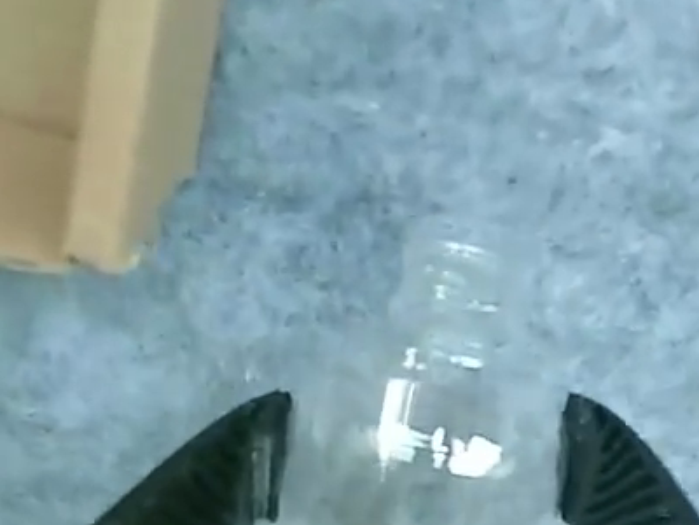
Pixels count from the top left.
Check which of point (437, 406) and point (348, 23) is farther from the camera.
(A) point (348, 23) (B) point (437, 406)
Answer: (B)
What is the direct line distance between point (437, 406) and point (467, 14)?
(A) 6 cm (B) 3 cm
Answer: (A)
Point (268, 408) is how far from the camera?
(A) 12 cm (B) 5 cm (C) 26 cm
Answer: (A)
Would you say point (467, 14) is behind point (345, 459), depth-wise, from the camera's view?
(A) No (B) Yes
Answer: (A)
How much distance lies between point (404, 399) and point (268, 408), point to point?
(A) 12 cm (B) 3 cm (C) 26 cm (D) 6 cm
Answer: (B)
